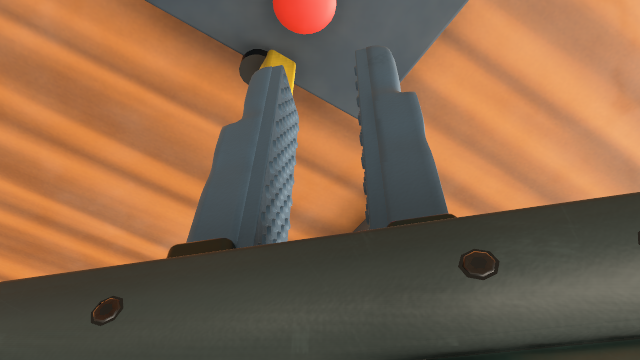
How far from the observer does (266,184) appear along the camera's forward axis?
0.345ft

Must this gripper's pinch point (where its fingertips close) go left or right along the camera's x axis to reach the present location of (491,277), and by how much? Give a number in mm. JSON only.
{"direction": "right", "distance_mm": 19}

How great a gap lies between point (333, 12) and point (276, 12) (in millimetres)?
24

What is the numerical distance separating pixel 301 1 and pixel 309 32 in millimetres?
14

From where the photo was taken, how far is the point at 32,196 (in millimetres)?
351

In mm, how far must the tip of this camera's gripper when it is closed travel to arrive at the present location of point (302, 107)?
150

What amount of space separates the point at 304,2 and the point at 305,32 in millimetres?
14

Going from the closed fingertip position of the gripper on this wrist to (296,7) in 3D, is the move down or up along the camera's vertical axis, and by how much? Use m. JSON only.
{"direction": "up", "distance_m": 0.041}

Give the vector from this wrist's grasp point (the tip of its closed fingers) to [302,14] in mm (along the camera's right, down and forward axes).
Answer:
(-9, -38, 47)

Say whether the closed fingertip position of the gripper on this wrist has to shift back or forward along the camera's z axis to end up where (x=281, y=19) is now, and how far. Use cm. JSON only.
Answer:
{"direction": "forward", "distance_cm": 5.1}

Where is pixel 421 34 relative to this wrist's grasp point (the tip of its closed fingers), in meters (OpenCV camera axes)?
(0.046, -0.039, 0.076)

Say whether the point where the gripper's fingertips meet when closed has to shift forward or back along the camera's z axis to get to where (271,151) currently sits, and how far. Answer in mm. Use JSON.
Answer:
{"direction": "back", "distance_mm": 36}

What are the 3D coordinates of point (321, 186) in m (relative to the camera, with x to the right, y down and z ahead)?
(0.001, 0.005, 0.341)

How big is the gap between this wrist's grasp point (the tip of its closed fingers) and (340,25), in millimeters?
85

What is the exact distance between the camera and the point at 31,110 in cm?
30.3

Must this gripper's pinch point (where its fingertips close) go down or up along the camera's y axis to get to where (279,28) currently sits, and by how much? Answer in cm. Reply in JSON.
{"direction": "up", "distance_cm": 4.1}

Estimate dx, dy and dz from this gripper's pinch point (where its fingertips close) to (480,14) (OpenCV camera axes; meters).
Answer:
(0.085, -0.060, 0.110)

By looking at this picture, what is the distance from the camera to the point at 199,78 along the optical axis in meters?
0.287

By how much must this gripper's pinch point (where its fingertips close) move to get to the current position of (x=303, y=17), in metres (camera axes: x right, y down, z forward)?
(-0.009, -0.037, 0.048)

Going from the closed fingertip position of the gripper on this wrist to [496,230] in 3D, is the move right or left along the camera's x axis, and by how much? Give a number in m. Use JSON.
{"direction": "right", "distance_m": 0.021}
